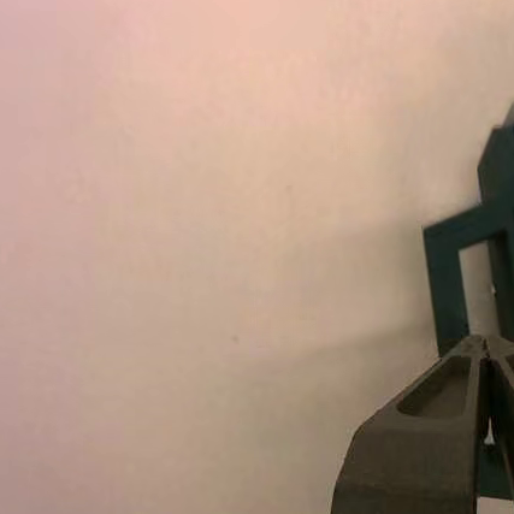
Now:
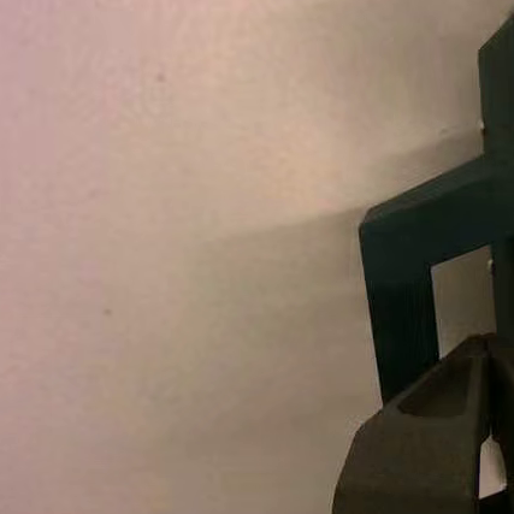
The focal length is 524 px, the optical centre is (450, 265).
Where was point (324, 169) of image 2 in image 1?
[392, 246]
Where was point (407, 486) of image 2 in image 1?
on the gripper
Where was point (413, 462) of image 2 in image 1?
on the gripper
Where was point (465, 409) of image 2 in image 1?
on the gripper
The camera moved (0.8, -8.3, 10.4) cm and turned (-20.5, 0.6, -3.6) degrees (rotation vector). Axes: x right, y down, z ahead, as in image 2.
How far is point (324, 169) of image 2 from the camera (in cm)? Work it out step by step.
Same point in image 1: (392, 246)
Lens distortion: small
Without the rotation = (392, 246) rotated by (20.5, -0.6, 3.6) degrees = (389, 43)
Disparity in y = 43 - 169 = -126 px
Pixels from centre = 43 - 265 = -222 px
Depth = (focal length · move down - pixels from centre · move ahead) / disparity = (524 · (-8.3) - (-222) · 10.4) / (-126) = (-4349.2 - (-2308.8)) / (-126) = -2040.4 / (-126) = 16.2 cm
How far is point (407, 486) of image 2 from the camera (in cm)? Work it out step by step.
Same point in image 1: it moves with the camera, so can't triangulate
Depth by eye ≈ 7.1 cm
